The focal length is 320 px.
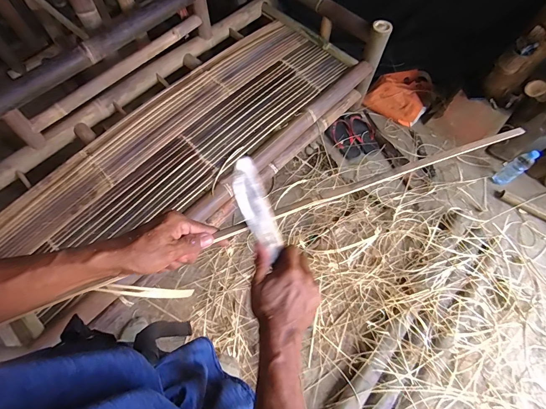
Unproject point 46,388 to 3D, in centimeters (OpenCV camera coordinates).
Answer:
(-19.0, 15.4, 27.1)

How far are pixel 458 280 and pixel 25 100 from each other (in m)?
1.608

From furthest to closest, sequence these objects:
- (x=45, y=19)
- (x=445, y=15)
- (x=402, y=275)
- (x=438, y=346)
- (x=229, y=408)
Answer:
(x=45, y=19) > (x=445, y=15) > (x=402, y=275) > (x=438, y=346) > (x=229, y=408)

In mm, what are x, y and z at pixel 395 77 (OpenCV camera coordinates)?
(578, -599, 1522)

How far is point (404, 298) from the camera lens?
1178 mm

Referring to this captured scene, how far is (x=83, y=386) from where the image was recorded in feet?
0.979

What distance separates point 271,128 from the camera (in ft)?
3.973

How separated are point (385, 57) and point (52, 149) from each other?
58.01 inches

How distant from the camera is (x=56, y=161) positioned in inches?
49.04

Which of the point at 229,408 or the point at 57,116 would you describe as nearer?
the point at 229,408

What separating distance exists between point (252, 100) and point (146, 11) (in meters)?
0.485

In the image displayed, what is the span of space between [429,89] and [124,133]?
1.317m

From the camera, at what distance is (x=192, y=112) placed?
48.86 inches

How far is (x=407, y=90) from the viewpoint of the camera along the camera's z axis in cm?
150.6

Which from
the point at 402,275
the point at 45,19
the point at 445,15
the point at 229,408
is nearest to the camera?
the point at 229,408

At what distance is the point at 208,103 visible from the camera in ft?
4.145

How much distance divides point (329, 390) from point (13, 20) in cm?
217.9

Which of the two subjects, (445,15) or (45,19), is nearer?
(445,15)

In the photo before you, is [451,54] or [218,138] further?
[451,54]

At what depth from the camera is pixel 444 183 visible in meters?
1.408

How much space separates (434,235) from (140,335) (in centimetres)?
118.0

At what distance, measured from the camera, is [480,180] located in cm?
143.5

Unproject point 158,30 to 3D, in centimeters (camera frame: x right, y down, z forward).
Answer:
(-44.2, -66.9, 124.6)
